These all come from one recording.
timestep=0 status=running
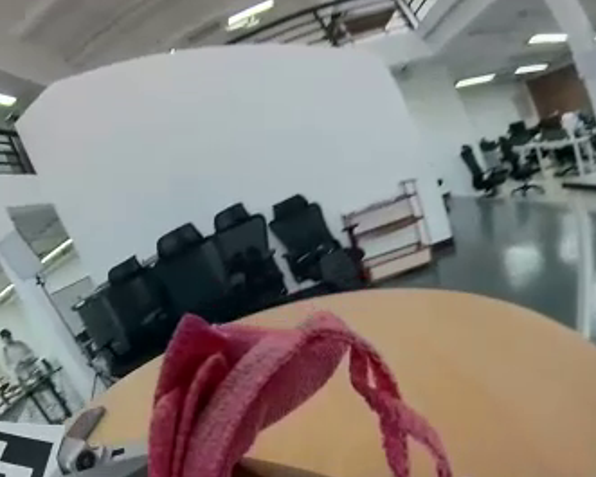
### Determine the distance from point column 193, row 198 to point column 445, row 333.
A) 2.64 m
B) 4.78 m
A

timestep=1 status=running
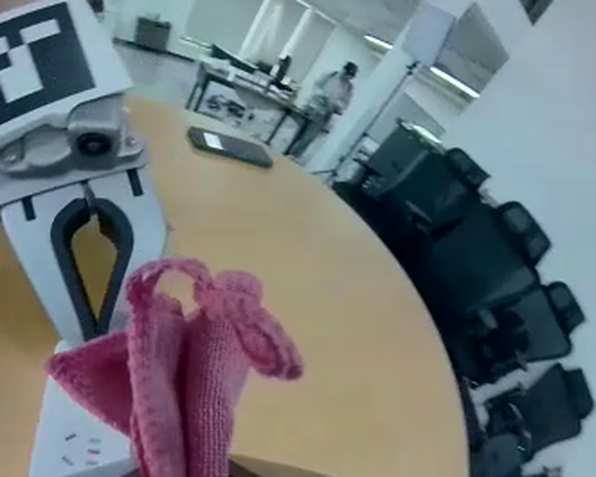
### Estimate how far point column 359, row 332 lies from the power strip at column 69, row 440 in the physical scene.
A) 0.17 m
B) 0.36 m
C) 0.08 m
B

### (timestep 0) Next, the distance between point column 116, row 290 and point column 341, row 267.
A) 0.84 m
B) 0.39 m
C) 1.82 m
C

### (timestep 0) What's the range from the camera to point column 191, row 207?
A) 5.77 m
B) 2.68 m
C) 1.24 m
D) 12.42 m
B

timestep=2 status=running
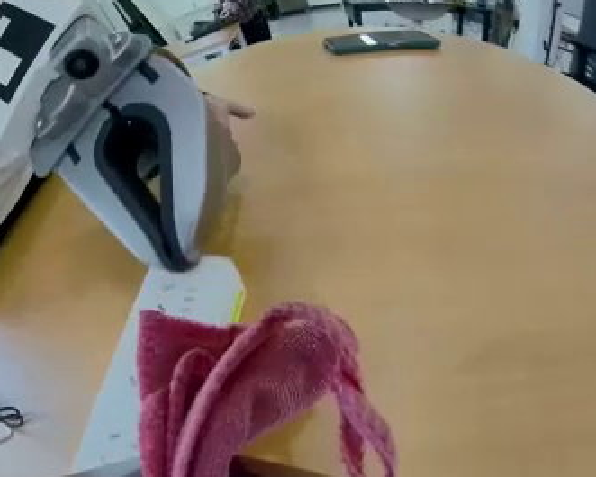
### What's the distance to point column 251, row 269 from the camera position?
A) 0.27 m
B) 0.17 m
B

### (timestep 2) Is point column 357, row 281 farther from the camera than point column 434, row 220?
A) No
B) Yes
A

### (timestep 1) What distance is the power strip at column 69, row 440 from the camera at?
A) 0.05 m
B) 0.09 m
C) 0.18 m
B

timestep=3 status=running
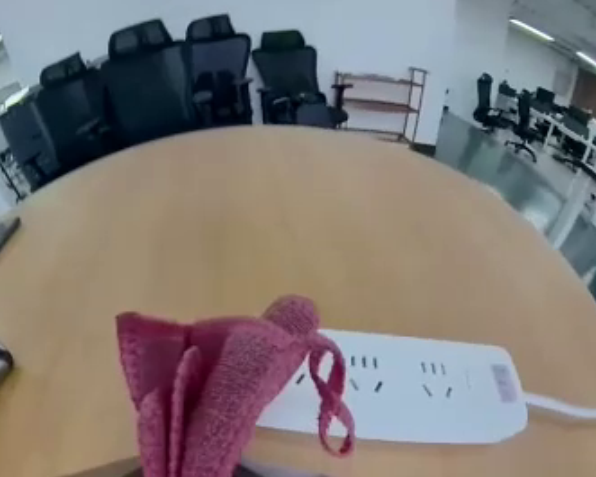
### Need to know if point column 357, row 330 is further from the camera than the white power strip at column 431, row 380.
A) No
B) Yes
B

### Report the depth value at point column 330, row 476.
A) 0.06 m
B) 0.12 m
B

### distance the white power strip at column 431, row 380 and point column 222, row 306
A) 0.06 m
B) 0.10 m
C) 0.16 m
C

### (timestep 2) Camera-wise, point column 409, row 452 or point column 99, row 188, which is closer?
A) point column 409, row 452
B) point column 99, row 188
A

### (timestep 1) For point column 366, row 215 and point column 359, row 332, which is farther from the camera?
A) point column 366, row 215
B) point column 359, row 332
A

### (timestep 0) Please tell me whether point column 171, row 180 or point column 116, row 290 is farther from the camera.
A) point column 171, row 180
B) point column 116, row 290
A

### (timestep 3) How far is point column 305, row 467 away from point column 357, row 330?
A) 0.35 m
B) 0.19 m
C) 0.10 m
C

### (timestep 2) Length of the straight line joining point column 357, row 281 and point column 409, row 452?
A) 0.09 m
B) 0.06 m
A

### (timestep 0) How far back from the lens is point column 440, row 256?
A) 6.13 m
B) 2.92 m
B

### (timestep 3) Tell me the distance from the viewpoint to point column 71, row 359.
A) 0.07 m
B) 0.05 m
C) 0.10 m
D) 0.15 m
D

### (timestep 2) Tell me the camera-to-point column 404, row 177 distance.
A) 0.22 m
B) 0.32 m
A

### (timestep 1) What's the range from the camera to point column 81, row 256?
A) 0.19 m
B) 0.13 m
A

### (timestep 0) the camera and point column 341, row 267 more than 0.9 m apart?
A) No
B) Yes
B

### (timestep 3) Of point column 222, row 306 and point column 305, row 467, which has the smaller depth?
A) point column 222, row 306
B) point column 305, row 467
B

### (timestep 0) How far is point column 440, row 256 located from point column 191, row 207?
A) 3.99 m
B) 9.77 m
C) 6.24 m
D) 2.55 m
D

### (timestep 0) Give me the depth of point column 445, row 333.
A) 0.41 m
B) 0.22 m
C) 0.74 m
A

